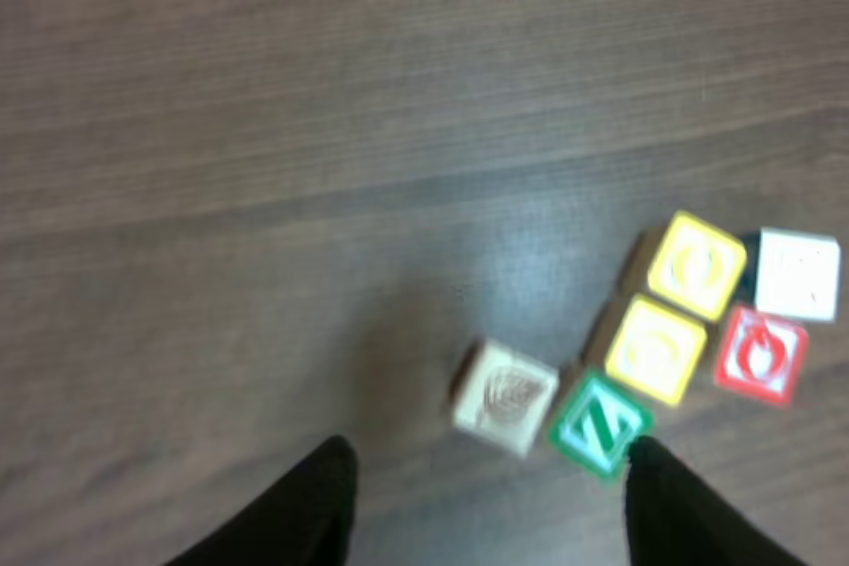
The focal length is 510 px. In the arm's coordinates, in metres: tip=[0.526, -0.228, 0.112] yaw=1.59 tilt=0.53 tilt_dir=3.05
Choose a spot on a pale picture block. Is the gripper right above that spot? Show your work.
Pale picture block: pixel (508, 385)
Spot straight below the gripper: (465, 398)
Gap right in the image ≈ 0.015 m
Gap up in the image ≈ 0.005 m
Image right, in the arm's axes = (cos(yaw), sin(yaw)) = (cos(1.59), sin(1.59)) = (-0.019, 1.000)
Image up, in the arm's axes = (-sin(yaw), cos(yaw)) = (-1.000, -0.019)
Move = gap right · image right + gap up · image up = 0.015 · (-0.019, 1.000) + 0.005 · (-1.000, -0.019) = (-0.005, 0.015) m
Goal = tip + move = (0.526, -0.228) + (-0.005, 0.015) = (0.521, -0.213) m
Length of the move = √((-0.005)² + 0.015²) = 0.016 m
Lined up (within 0.02 m)? 0.016 < 0.02, so yes
